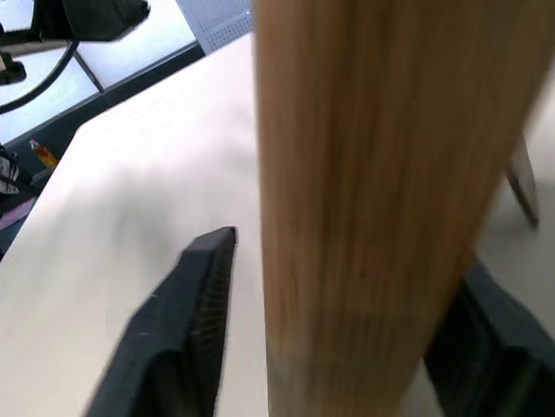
- the surface at [331, 355]–the surface at [343, 42] distance: 2 inches
- the surface at [307, 351] distance to camera: 3 inches
- the surface at [307, 409] depth: 3 inches
- more distant: the surface at [343, 42] or the surface at [331, 355]: The surface at [331, 355]
